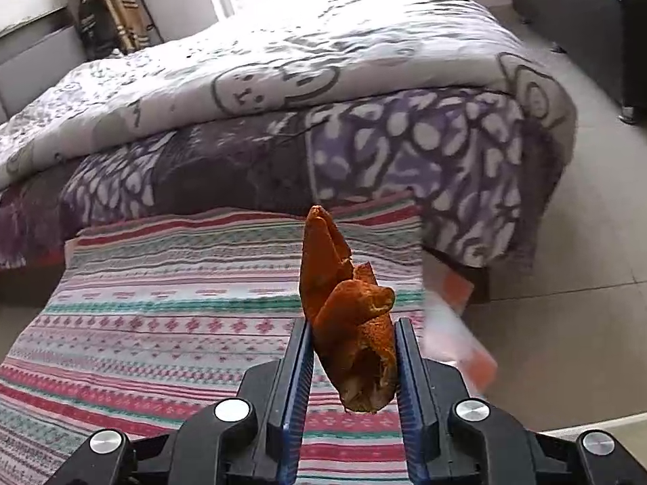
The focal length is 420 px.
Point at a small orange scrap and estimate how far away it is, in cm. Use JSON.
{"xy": [345, 305], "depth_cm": 11.6}
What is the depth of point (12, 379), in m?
0.404
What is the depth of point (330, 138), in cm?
52.6
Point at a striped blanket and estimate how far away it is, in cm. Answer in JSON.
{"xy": [160, 311], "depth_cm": 43.4}
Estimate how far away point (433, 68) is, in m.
0.521
